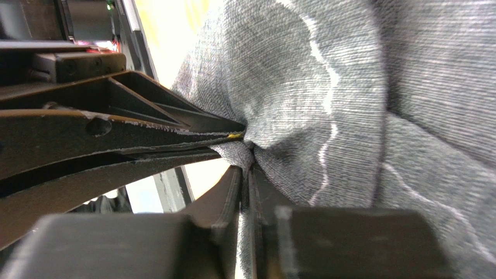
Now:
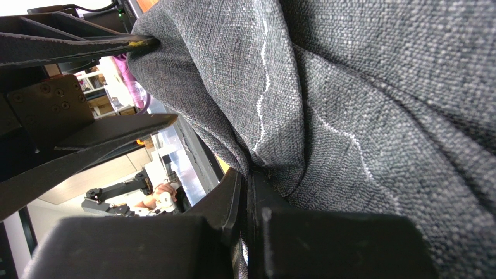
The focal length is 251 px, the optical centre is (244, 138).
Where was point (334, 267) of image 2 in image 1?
on the gripper
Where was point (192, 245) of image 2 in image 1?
on the gripper
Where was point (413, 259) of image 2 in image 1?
on the gripper
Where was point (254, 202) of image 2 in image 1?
on the gripper
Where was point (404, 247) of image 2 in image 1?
on the gripper
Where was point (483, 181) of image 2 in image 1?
out of view
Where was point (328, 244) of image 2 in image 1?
on the gripper
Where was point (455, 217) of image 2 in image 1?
out of view
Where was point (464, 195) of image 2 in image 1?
out of view
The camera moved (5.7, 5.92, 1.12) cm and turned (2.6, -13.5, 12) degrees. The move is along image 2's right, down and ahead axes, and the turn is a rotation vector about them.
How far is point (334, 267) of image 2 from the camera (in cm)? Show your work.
In image 1: it moves with the camera, so can't triangulate
Estimated depth ~ 3.0 cm
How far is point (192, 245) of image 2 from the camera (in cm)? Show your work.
In image 1: it moves with the camera, so can't triangulate
Estimated depth ~ 3.3 cm
